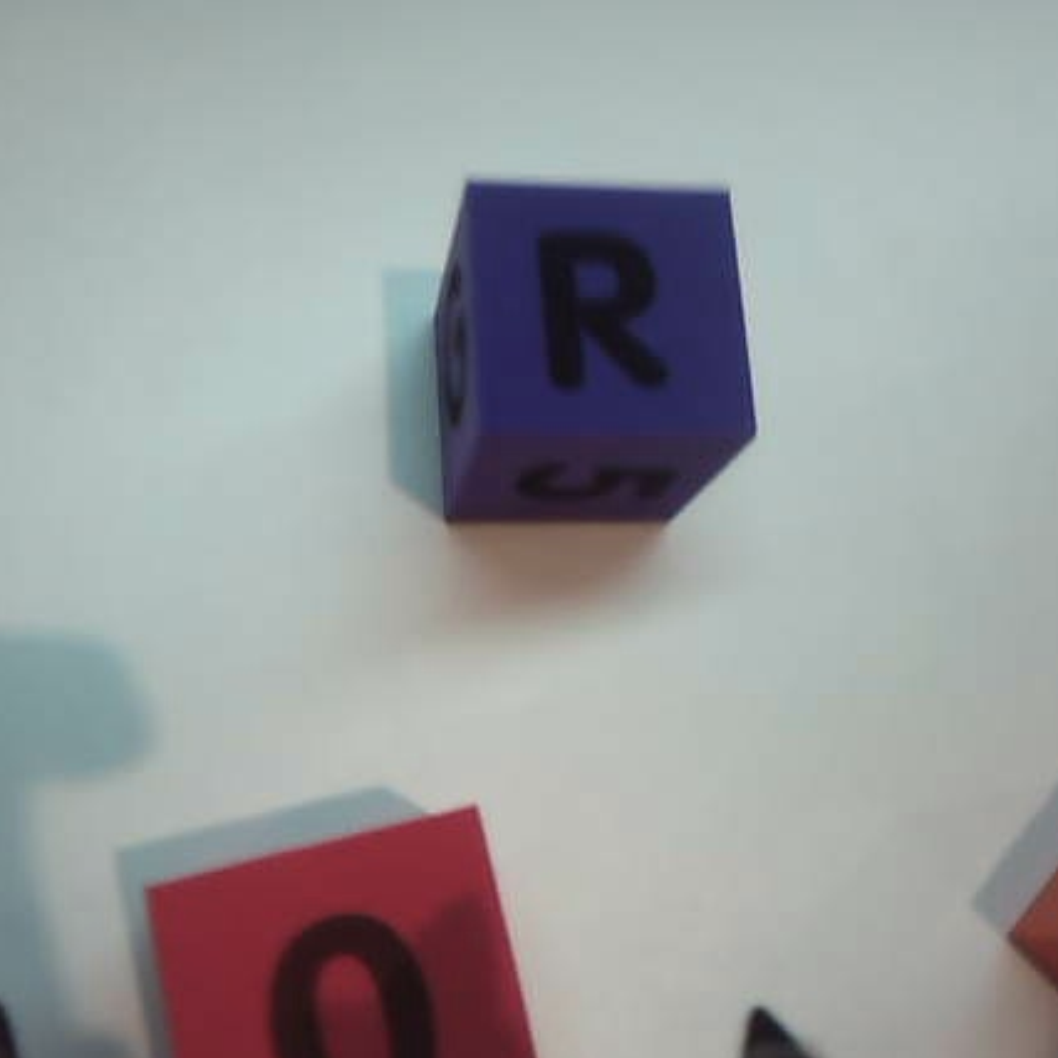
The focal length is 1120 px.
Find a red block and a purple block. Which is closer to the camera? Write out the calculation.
Red block: at (343, 992), depth ≈ 16.3 cm
Purple block: at (590, 333), depth ≈ 19.9 cm
Depths: 16.3 < 19.9
Closer: red block
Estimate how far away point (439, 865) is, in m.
0.170
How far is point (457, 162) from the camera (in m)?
0.262
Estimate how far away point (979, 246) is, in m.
0.280
